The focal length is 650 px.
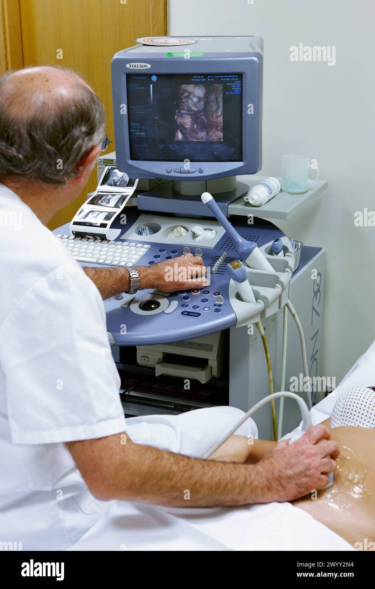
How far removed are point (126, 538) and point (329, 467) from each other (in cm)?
39

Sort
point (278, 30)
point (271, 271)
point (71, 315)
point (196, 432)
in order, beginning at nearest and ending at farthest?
1. point (71, 315)
2. point (196, 432)
3. point (271, 271)
4. point (278, 30)

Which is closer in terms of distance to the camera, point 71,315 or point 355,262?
point 71,315

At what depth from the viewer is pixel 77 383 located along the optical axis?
946 mm

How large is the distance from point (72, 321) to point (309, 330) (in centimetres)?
138

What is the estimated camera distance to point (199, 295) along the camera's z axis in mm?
1596

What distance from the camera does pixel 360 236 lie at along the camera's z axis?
229 centimetres

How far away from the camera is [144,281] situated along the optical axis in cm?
161

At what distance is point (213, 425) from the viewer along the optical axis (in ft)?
4.45

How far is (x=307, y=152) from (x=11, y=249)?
1562 millimetres

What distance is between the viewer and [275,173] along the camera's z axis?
238 cm

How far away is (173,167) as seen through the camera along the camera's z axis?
1872 mm

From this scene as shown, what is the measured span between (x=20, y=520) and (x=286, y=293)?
89 cm

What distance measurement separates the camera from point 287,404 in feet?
6.81

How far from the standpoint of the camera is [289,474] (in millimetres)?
1145

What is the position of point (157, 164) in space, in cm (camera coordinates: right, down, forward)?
(-9, -38, 189)

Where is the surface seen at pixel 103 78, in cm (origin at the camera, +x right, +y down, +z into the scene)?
(-35, -91, 272)

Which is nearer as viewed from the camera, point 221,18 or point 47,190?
point 47,190

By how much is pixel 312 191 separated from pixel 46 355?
136 centimetres

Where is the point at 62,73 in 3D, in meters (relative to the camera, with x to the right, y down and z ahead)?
(-0.20, -0.35, 1.03)

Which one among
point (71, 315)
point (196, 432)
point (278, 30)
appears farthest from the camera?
point (278, 30)

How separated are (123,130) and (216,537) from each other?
1240 millimetres
